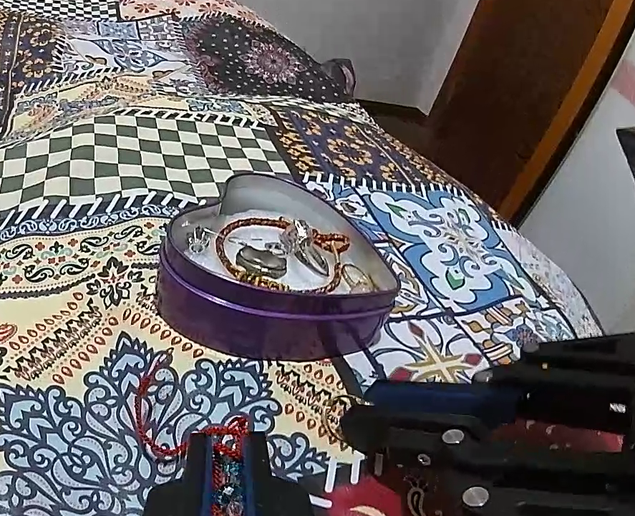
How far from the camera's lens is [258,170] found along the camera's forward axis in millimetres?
294

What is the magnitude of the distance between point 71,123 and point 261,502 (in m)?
0.277

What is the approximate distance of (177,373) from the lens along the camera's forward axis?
0.152 meters

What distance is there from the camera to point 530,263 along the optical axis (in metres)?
0.358

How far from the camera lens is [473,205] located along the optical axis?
38.3cm

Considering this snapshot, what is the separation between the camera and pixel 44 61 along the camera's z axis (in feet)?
1.465

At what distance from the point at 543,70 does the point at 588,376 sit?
1.958m

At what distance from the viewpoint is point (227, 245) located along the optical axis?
0.188 m

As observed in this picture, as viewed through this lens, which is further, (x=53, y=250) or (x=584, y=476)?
(x=53, y=250)

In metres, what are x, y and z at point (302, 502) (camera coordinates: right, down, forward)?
(-0.002, 0.053, 0.085)

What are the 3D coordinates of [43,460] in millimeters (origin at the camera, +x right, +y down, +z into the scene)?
(-90, 66, 114)

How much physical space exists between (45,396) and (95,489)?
0.041 meters

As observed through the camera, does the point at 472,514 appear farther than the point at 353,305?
No

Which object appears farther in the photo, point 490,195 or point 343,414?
point 490,195

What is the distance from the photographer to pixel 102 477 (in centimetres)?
12.1

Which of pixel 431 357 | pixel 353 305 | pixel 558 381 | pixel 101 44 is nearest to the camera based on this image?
pixel 558 381

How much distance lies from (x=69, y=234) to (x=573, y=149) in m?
1.284

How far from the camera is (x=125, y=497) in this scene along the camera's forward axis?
11.9cm

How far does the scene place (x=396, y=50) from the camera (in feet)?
6.397

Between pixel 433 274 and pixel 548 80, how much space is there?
182.8 centimetres

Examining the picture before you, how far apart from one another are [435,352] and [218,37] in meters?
0.662

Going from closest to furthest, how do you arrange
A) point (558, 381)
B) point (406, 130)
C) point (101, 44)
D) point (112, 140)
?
point (558, 381), point (112, 140), point (101, 44), point (406, 130)

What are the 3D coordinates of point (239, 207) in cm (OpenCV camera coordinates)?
(-3.7, -2.5, 21.2)
